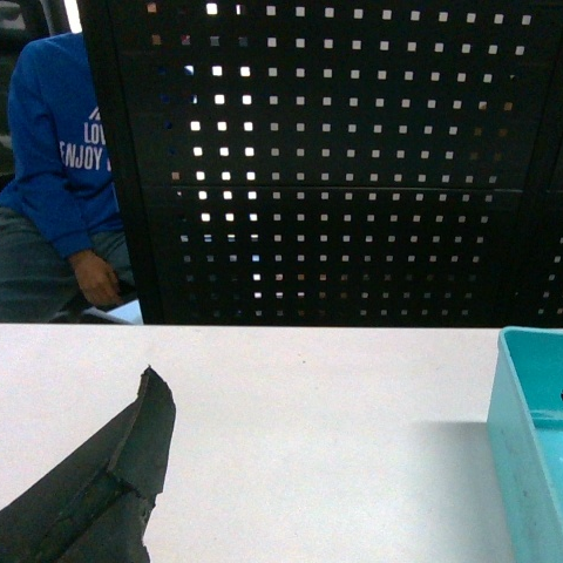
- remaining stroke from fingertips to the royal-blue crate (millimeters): 130
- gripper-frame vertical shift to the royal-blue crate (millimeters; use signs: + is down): 157
